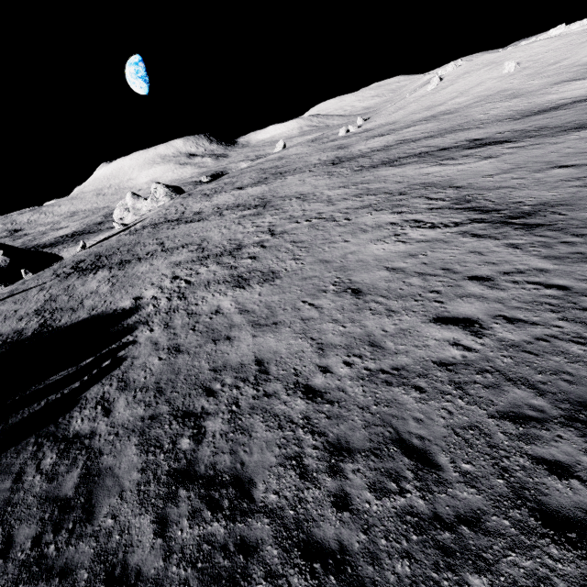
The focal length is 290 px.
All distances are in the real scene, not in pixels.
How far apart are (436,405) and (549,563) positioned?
3.25 m

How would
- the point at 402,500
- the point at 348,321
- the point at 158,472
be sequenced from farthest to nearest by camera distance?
the point at 348,321 → the point at 158,472 → the point at 402,500

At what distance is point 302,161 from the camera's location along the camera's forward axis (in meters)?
70.1

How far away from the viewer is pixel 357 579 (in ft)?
15.9

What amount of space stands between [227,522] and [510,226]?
17382 mm

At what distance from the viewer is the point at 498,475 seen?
564cm

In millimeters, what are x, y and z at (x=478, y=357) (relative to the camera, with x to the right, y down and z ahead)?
(5313, 1833, 8438)

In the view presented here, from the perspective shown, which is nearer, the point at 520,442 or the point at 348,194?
the point at 520,442

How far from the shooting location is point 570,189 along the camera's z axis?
660 inches

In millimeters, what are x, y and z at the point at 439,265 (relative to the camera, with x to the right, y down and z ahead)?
(6772, -1295, 13586)

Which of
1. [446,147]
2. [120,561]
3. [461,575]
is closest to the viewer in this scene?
[461,575]

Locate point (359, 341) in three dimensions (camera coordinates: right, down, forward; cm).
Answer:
(235, 172, 1051)

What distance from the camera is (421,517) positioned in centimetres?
539

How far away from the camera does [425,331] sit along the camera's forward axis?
10.0m

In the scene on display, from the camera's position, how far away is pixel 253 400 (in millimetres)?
9453

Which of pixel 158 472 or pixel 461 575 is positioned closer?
pixel 461 575

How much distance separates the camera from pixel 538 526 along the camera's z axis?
480cm

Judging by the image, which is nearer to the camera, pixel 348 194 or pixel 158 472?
pixel 158 472

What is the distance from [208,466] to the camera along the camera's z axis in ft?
25.3

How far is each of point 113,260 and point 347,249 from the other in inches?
1085

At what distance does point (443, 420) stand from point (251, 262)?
52.7 ft

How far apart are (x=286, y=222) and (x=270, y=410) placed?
2114 centimetres

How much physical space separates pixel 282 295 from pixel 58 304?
20345 mm
